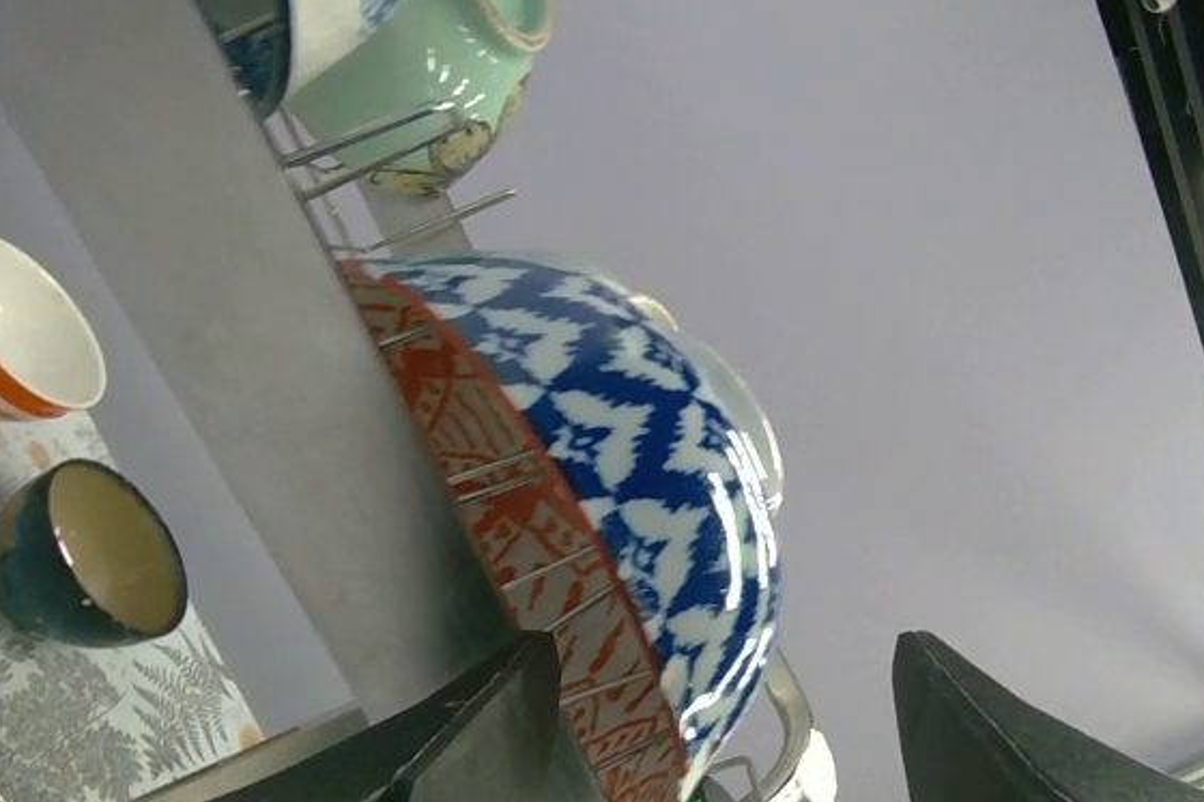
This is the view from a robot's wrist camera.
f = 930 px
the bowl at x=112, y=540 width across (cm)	11.5
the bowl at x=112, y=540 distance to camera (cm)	62.1
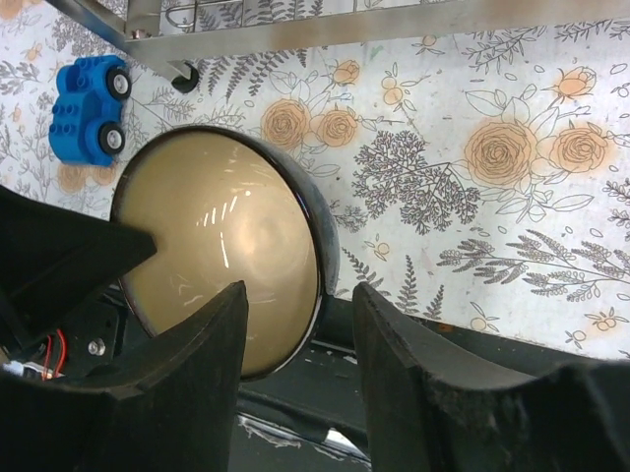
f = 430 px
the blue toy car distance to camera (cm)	34.3
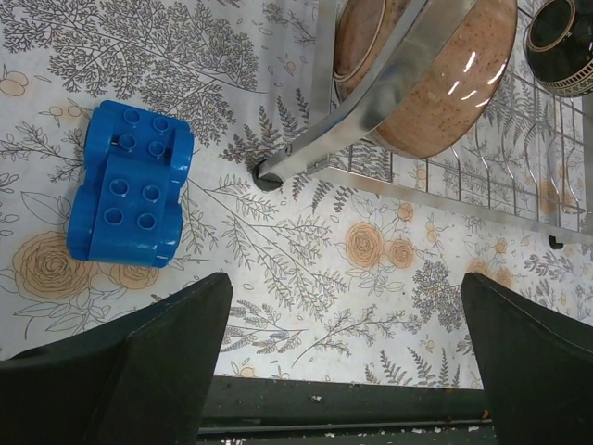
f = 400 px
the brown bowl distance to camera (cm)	22.2
